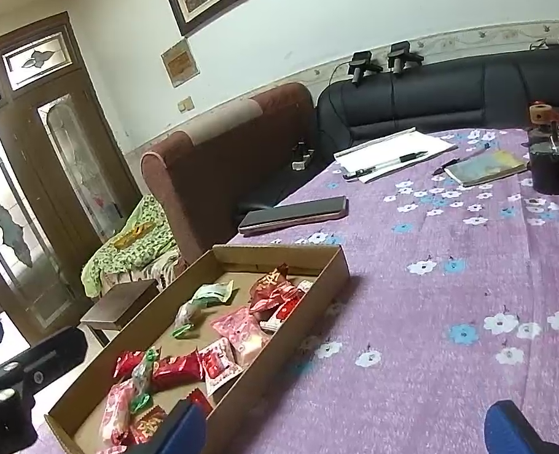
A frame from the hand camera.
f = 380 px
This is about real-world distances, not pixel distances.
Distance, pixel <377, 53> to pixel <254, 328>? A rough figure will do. I'd say 1.7 m.
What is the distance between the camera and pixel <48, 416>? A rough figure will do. Around 0.3 m.
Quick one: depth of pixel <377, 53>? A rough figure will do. It's roughly 1.7 m from the lens.
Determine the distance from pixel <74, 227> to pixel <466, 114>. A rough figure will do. Roughly 3.1 m in a straight line.
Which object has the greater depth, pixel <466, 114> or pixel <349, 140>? Pixel <349, 140> is more distant.
